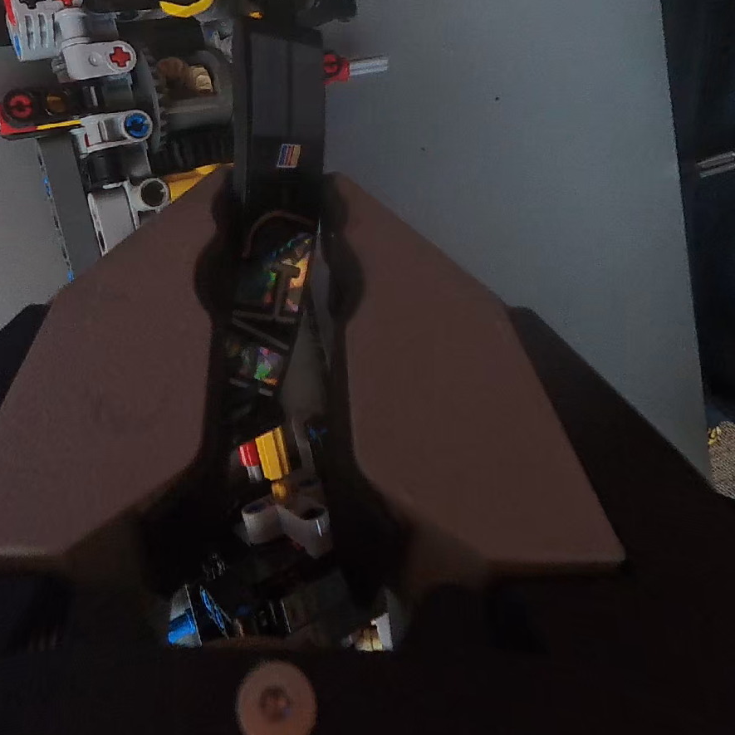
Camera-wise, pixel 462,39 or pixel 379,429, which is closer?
pixel 379,429
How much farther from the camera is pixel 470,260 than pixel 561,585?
16.8 cm
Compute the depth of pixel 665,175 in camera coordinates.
29.5 cm
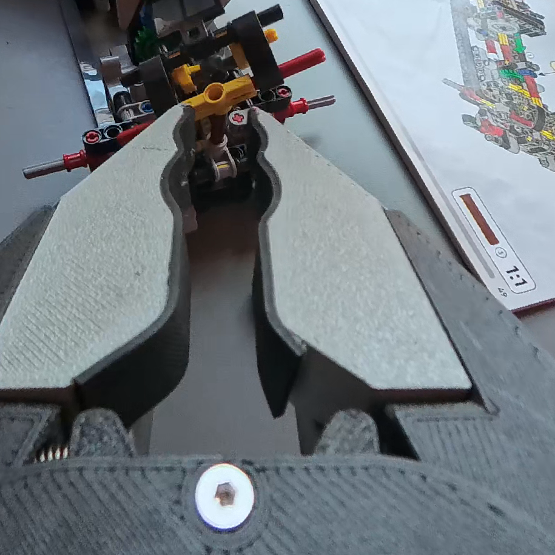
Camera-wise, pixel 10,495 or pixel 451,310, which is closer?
pixel 10,495
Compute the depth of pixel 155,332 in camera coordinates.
7.3 cm
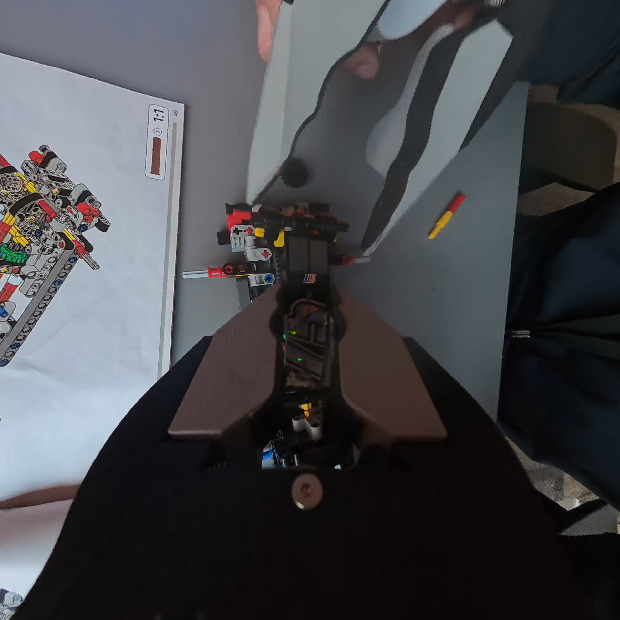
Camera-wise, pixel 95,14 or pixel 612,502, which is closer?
pixel 95,14
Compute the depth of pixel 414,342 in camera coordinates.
9.2 cm
